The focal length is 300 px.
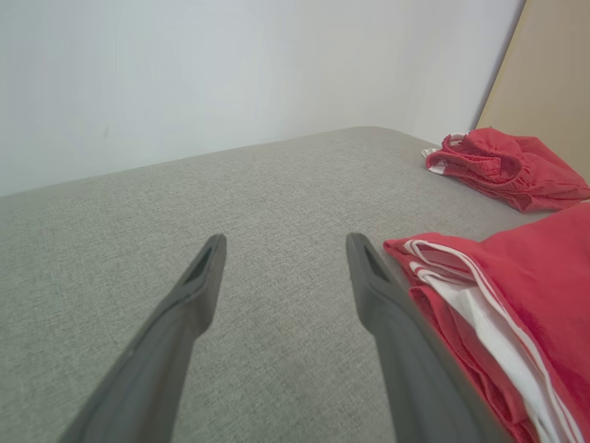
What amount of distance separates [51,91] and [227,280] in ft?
1.32

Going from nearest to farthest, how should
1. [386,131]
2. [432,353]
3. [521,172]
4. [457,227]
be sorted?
[432,353] < [457,227] < [521,172] < [386,131]

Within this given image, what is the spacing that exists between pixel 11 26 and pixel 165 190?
30.2cm

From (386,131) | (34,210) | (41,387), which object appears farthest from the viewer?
(386,131)

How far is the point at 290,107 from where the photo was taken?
0.64 m

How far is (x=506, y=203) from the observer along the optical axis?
0.33 meters

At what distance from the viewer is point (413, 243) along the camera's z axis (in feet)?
0.69

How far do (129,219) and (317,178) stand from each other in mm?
188

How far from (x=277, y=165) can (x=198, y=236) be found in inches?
6.32

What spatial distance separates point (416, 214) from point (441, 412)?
24.9 cm

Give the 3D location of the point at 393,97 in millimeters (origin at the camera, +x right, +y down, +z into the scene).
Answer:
(258, -327, 803)

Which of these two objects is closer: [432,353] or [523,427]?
[432,353]

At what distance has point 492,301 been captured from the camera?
171 mm

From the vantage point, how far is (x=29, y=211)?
227mm

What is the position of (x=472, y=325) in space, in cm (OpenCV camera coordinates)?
(10.0, 5.8, 16.6)

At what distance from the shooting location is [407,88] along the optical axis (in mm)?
821

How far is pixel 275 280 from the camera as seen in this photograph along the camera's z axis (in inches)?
7.58

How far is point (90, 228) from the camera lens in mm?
213

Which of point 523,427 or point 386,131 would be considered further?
point 386,131

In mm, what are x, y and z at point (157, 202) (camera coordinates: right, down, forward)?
(-120, -17, 256)

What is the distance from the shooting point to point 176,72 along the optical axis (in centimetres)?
47.1

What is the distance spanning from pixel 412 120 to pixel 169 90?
70.0 centimetres

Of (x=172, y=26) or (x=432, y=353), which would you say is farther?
(x=172, y=26)
